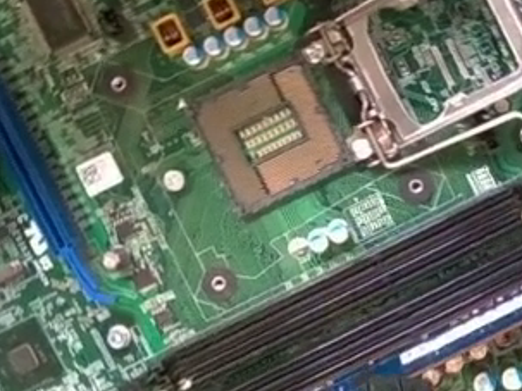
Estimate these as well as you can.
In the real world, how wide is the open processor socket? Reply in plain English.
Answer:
0.040 m, roughly.
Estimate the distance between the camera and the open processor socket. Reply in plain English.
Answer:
0.229 m from the camera.
